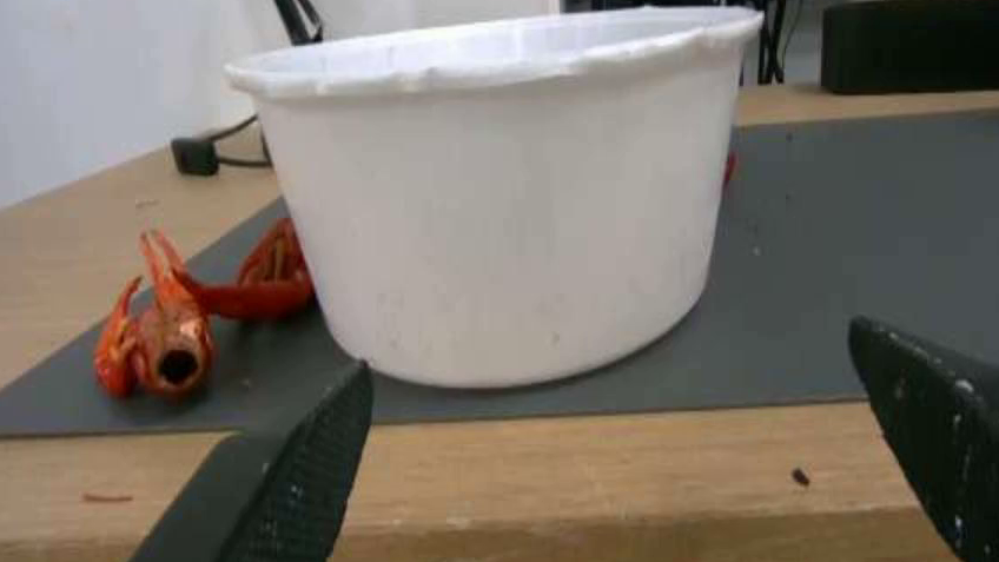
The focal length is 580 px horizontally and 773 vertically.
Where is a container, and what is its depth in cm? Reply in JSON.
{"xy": [502, 186], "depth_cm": 17.4}
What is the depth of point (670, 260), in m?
0.22
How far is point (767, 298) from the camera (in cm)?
25.6
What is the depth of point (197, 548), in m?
0.07
